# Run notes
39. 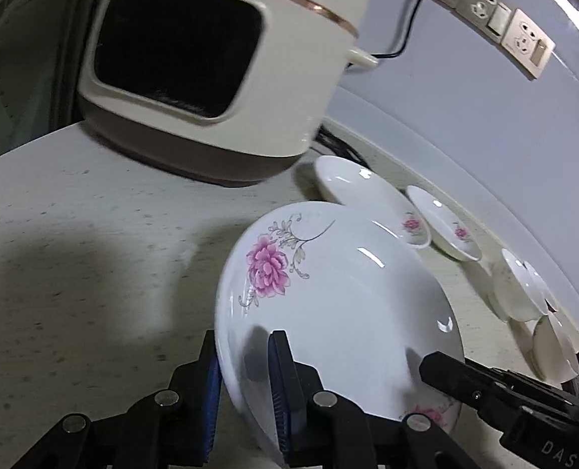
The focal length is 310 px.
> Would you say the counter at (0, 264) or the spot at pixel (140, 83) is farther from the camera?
The spot at pixel (140, 83).
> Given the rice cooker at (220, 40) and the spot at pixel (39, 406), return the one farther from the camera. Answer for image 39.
The rice cooker at (220, 40), I'd say.
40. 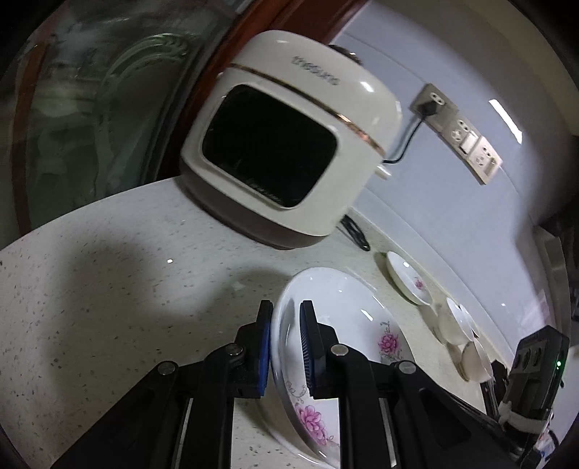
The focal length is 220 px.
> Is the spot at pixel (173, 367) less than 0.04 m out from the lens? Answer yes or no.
No
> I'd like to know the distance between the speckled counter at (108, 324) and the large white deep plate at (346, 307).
Around 0.175 m.
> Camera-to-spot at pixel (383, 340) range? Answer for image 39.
That's 0.167 m.
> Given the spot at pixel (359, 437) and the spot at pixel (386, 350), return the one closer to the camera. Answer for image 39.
The spot at pixel (359, 437) is closer to the camera.
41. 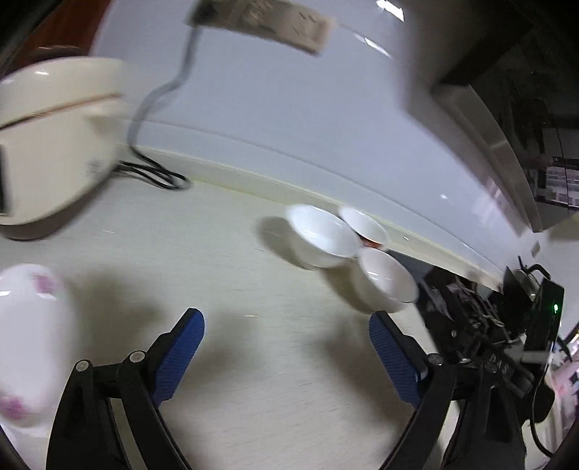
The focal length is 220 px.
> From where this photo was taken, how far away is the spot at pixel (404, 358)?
Depth: 0.068 m.
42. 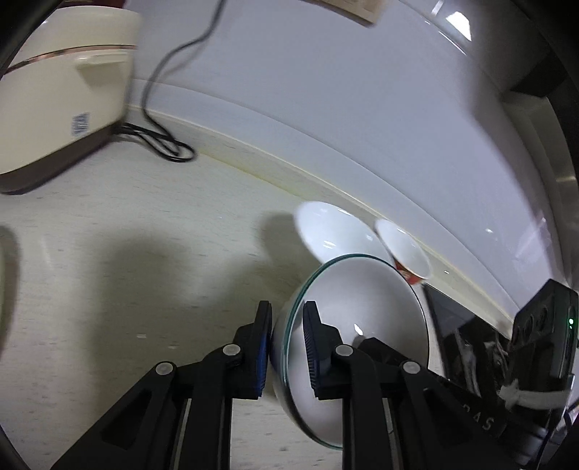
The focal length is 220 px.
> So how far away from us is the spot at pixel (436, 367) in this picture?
Estimated at 0.208 m.
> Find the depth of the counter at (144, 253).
About 0.159 m from the camera.
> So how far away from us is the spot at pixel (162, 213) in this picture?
0.198 m.
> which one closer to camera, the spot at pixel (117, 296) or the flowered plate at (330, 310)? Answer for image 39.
The spot at pixel (117, 296), by the look of it.
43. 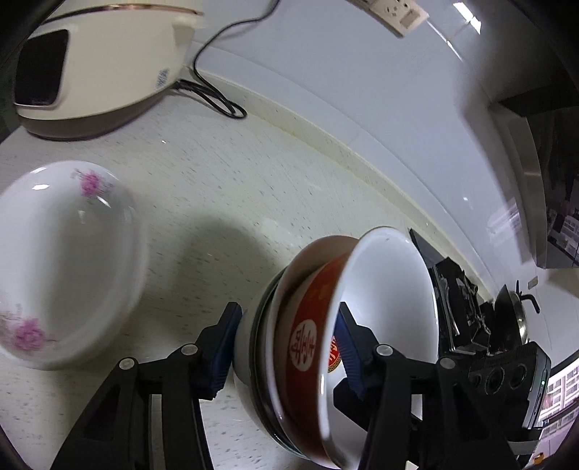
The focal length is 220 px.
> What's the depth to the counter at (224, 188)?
That's 0.228 m.
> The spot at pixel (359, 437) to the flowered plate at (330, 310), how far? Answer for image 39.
That's roughly 0.101 m.
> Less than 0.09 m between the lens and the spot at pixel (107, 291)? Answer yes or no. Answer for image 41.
No
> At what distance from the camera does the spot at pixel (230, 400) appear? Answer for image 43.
0.127 m, roughly.
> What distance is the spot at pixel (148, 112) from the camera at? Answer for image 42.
Roughly 0.278 m.
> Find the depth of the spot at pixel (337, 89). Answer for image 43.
Approximately 0.332 m.
